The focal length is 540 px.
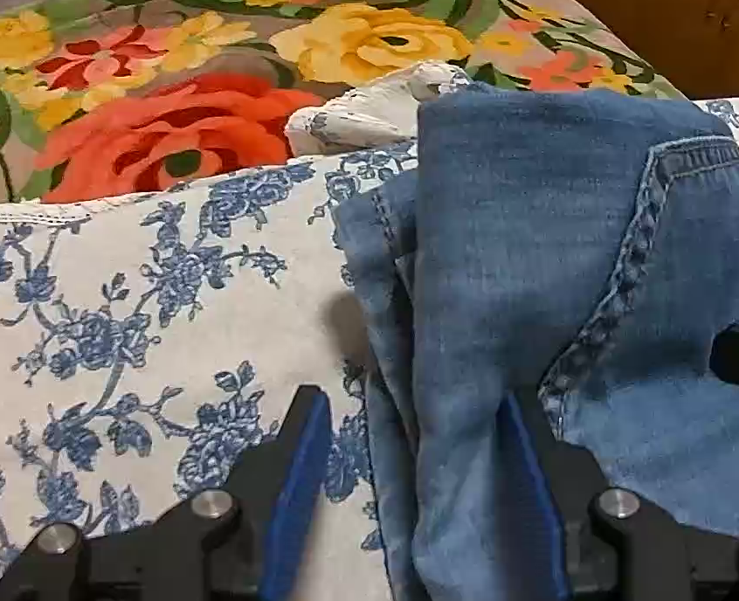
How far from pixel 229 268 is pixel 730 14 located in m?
1.42

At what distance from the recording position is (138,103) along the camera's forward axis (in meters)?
0.69

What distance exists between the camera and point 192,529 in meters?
0.07

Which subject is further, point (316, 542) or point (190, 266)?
point (190, 266)

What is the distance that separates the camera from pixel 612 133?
0.372ft

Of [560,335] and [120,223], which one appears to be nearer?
[560,335]

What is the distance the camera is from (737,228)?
12.3cm

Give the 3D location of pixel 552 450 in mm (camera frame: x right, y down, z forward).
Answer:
(33, 28, 93)

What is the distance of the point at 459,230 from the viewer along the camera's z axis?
115 mm

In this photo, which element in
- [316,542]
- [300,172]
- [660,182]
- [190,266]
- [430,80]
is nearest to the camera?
[660,182]

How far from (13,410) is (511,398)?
6.06 inches

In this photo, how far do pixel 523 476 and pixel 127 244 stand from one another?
0.525ft

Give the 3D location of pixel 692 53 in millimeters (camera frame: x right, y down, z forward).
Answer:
(865, -661, 1149)

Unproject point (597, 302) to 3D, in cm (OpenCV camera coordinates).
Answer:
(5.2, 0.1, 11.6)

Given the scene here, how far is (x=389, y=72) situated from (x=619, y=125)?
0.70 metres

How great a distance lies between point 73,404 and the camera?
151 millimetres

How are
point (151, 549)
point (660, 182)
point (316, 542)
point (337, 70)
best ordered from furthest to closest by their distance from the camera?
point (337, 70), point (316, 542), point (660, 182), point (151, 549)

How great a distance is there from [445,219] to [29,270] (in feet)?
0.53

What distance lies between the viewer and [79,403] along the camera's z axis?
152 mm

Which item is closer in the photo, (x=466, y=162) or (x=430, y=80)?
(x=466, y=162)

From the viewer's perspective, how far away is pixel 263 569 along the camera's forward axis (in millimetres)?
71

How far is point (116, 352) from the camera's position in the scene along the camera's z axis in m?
0.16

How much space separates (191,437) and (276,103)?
623 millimetres
